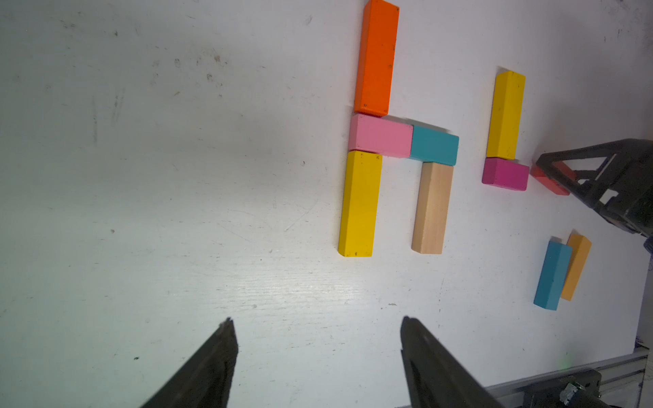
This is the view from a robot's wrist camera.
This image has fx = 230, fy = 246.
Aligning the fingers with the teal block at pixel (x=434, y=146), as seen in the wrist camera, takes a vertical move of 3cm up.
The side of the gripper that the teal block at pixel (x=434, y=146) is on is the right.
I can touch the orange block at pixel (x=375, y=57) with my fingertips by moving 4cm right, 10cm up and 17cm forward.
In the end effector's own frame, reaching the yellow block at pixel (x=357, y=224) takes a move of 3cm right, 2cm down and 11cm forward.
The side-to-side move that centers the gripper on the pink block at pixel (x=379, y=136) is 5cm right.
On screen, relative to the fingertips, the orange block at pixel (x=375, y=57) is higher.
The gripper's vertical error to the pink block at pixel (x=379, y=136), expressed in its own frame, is 4cm up.
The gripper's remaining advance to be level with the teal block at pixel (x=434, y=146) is 16cm.
